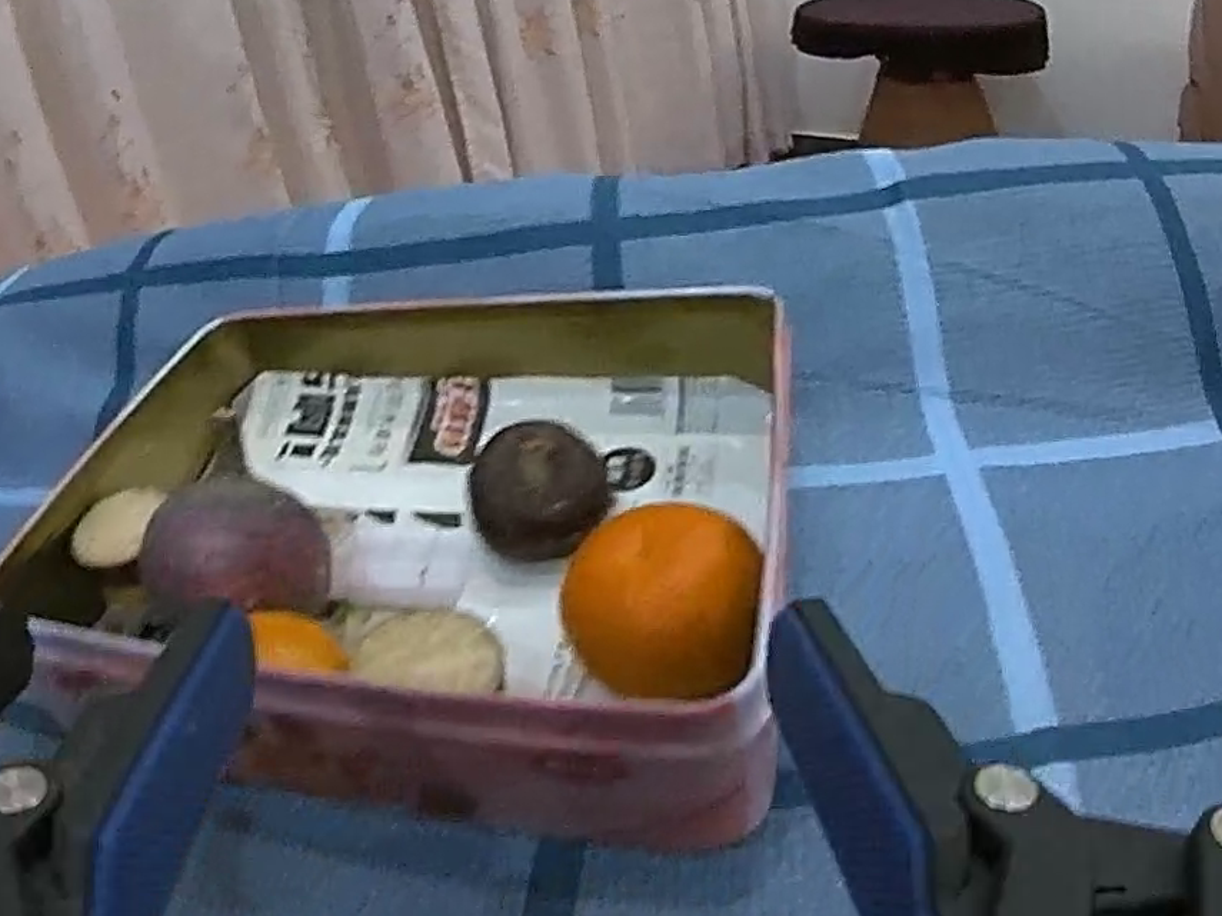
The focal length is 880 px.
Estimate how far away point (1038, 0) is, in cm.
183.9
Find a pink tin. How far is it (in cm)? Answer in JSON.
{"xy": [651, 773], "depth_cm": 14.5}
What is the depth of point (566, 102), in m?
1.723
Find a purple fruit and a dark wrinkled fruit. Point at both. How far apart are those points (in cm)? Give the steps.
Purple fruit: pixel (245, 542), depth ≈ 20.8 cm
Dark wrinkled fruit: pixel (539, 483), depth ≈ 23.6 cm
Gap across the image ≈ 7.5 cm
Depth gap = 23.6 - 20.8 = 2.8 cm
Total distance = √(gap across the image² + depth gap²) = √(7.5² + 2.8²) = 8.0 cm
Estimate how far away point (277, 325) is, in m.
0.306
